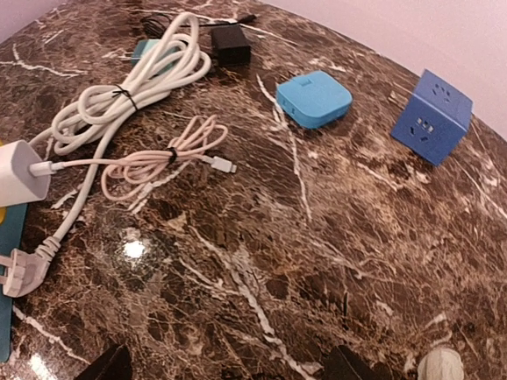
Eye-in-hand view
Should the camera swing right or left to carry the white three-pin plug away from the centre of the view? right
If this photo were flipped horizontally, which side of the white three-pin plug would the light blue charger appear on, right or left? left
If the gripper visits the light blue charger and then comes home, is the outward part of the trip rightward as seen from the wrist camera? yes
